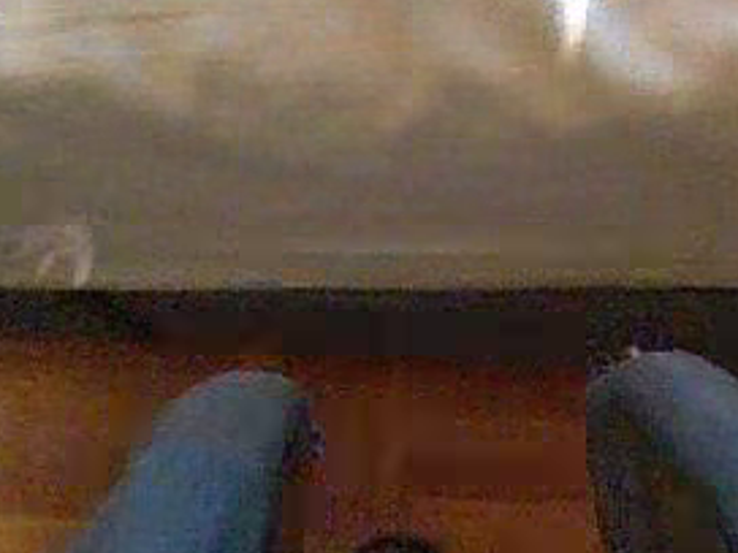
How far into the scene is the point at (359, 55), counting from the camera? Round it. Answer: 28 cm
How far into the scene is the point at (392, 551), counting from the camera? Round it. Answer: 67 cm
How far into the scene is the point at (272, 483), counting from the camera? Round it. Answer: 8 cm
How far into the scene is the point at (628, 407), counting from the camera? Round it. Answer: 9 cm
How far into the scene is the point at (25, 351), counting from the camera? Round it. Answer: 71 cm
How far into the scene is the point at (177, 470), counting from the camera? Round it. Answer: 7 cm
